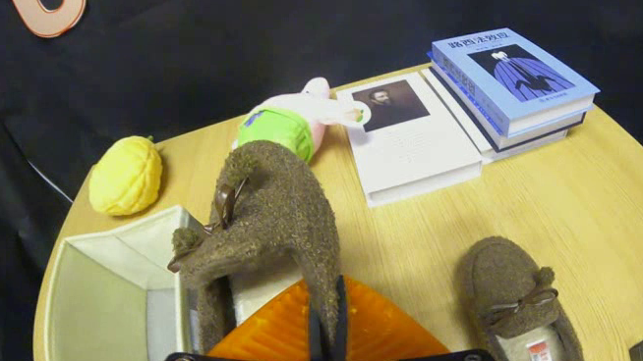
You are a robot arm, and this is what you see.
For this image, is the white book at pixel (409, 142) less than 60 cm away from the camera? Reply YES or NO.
YES.

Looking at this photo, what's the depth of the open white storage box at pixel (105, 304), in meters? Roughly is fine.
It's 0.31 m away.

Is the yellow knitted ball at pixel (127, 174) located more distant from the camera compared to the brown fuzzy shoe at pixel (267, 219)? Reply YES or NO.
YES.

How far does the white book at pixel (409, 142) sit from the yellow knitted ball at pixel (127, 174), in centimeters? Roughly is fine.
Close to 49 cm.

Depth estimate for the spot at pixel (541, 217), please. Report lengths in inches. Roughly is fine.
Looks like 13 in.

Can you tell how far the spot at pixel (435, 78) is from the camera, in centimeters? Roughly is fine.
Its depth is about 53 cm.

